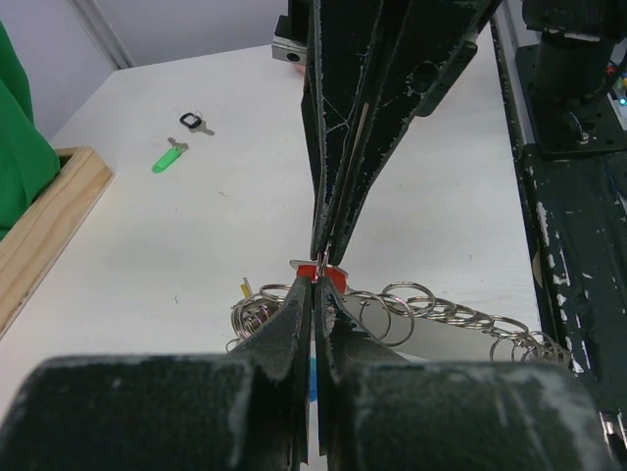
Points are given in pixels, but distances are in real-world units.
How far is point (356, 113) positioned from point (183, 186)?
38.6 cm

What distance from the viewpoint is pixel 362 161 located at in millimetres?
131

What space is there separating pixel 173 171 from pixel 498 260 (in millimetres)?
394

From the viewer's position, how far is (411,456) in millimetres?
29

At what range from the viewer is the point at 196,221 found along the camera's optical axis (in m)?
0.42

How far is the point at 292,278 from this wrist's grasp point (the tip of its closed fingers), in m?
0.20

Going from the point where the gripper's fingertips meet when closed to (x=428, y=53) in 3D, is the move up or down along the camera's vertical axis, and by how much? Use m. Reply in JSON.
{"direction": "up", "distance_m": 0.071}

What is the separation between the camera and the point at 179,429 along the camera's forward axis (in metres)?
0.03

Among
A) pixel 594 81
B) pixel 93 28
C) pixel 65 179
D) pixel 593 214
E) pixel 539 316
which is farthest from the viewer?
pixel 93 28

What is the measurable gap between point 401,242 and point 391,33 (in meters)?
0.24

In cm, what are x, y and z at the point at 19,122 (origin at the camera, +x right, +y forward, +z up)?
(-31.2, 39.3, 11.7)

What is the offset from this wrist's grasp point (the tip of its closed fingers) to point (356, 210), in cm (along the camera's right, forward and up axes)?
(1.6, -0.9, 2.8)

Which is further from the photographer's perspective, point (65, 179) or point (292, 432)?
point (65, 179)

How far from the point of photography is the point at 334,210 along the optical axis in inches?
5.58

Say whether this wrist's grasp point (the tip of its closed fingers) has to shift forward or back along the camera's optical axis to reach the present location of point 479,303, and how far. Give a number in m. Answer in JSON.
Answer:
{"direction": "forward", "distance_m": 0.138}

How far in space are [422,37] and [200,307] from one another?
301 millimetres

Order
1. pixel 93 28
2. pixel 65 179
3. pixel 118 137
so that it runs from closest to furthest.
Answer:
pixel 65 179 < pixel 118 137 < pixel 93 28

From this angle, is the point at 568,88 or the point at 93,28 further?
the point at 93,28

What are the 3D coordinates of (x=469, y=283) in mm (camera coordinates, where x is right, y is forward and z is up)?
(118, 299, -38)

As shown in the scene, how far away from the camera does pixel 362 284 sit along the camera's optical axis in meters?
0.32

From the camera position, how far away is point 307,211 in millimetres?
390

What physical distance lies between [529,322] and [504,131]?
0.21 metres

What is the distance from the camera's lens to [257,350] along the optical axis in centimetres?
7.9

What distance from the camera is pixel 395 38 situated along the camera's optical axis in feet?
0.36

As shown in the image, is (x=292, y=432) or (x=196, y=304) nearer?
(x=292, y=432)

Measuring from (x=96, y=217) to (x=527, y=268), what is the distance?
1.555ft

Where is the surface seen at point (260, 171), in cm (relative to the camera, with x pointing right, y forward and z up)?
(-6.9, 44.8, 7.4)
